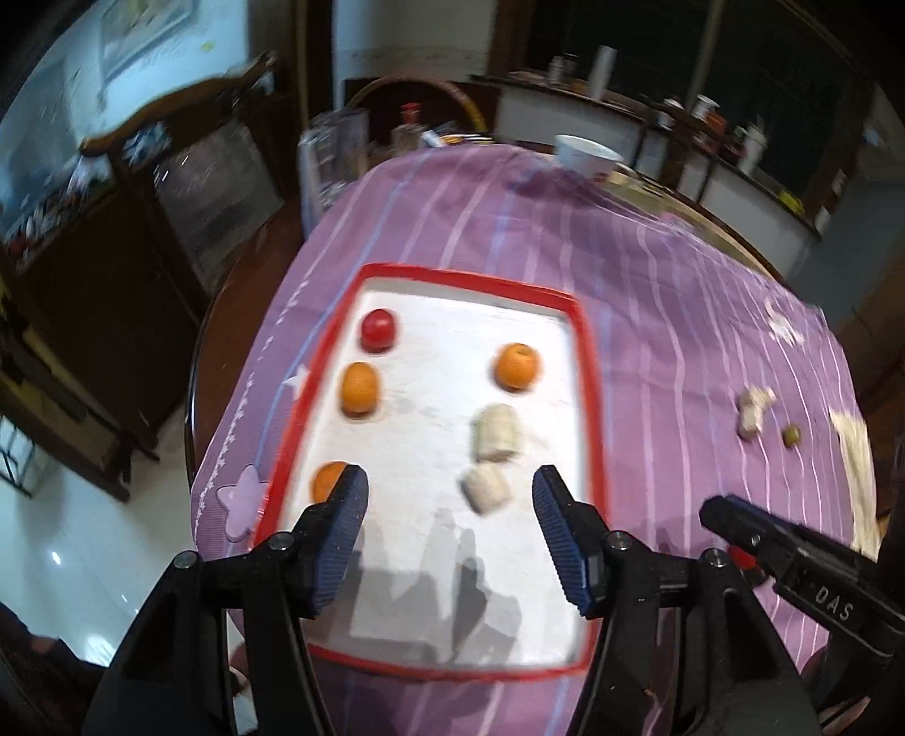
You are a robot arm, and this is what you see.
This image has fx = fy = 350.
Within the camera frame, is the purple striped cloth at column 680, row 317 situated up or down from the red-rimmed white tray at column 447, row 591?

Up.

In the picture, would the purple striped cloth at column 680, row 317 be moved right or left to get to the red tomato at column 378, row 325?

Left.

At a 40 millimeters opening, is the red tomato at column 378, row 325 narrow enough for the gripper fingers? Reply YES or NO.

YES.

Using the wrist camera's axes, express the position of the red tomato at column 378, row 325 relative to the red-rimmed white tray at column 447, row 591 as left/right, up/down and forward/back distances.

54 millimeters left / 169 millimeters up / 79 millimeters forward.

